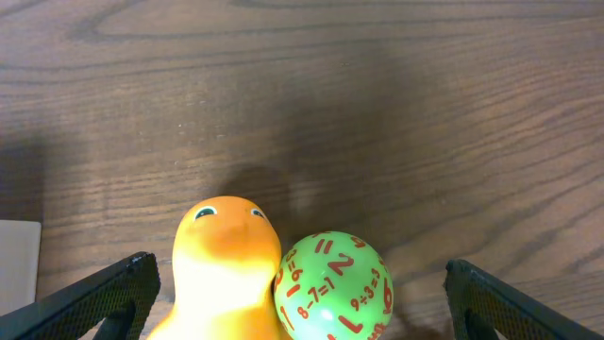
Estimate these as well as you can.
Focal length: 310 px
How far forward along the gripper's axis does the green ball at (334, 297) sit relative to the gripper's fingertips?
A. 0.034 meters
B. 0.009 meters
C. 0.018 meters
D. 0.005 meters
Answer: A.
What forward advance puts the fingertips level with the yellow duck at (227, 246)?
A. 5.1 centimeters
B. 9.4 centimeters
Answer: A.
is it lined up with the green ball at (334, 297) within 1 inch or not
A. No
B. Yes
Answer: A.
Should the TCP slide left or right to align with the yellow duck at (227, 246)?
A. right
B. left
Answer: B.
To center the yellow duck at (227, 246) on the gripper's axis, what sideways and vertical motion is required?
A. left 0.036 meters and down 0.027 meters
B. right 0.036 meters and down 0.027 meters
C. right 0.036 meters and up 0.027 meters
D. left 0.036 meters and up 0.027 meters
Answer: A.
